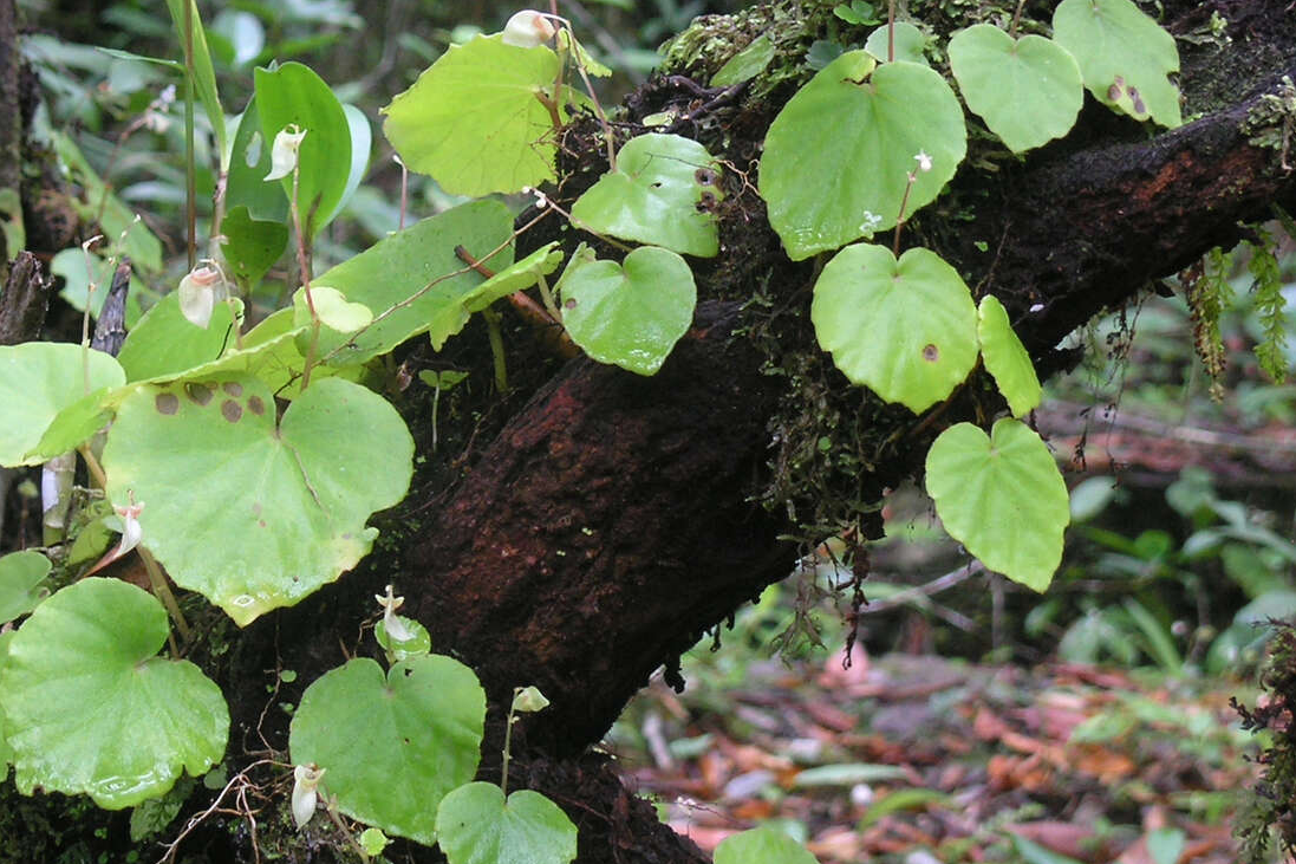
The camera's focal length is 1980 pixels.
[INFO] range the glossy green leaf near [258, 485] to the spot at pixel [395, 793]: 8 centimetres.
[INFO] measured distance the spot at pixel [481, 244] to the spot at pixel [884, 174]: 11 centimetres.
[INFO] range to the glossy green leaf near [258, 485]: 48 centimetres.
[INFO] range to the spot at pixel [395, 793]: 49 centimetres.
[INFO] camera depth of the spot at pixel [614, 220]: 51 centimetres.
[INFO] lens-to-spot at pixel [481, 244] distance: 53 centimetres.
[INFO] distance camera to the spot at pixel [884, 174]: 49 centimetres.
